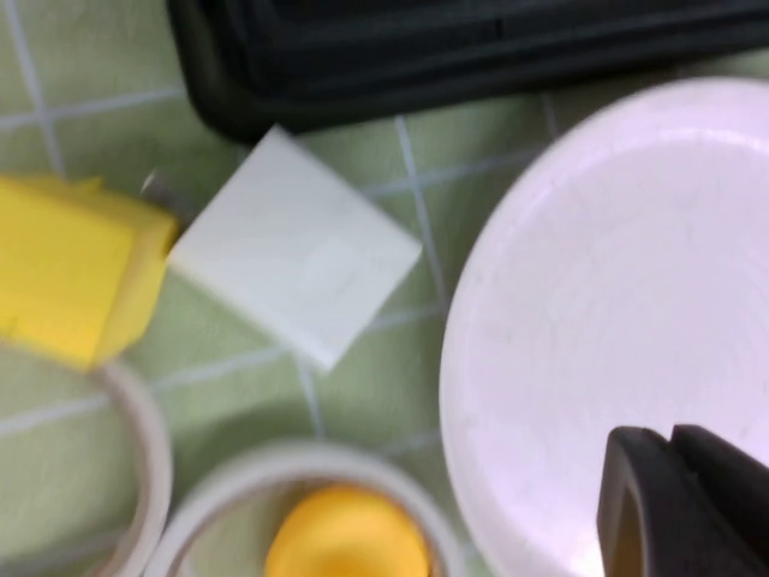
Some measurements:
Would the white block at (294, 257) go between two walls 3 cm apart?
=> no
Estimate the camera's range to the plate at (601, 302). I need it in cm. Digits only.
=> 25.6
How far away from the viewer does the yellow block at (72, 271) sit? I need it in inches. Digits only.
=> 7.1
